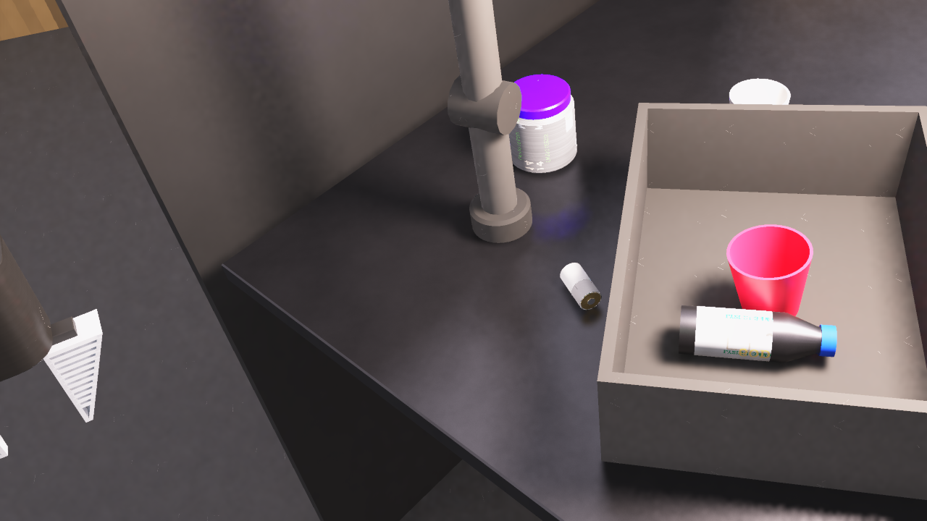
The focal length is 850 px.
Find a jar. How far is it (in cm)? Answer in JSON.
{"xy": [544, 125], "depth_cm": 104.0}
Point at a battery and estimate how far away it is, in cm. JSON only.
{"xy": [580, 286], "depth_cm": 91.3}
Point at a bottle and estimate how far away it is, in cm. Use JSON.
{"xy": [752, 335], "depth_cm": 80.9}
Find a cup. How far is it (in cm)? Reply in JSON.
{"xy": [770, 261], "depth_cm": 87.1}
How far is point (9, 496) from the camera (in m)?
1.961
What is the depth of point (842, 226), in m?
0.953
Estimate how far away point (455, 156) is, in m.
1.151
